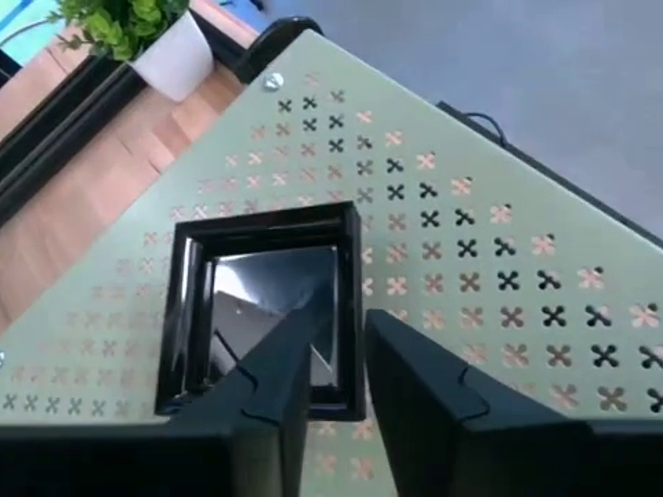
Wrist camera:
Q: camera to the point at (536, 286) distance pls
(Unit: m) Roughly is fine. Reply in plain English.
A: Judging by eye, the point at (536, 286) is 0.14 m from the camera.
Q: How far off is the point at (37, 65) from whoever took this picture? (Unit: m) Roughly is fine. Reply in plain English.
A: Along the camera's viewing axis, the point at (37, 65) is 0.50 m out.
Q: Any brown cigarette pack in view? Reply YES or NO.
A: NO
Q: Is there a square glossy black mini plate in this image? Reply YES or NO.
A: YES
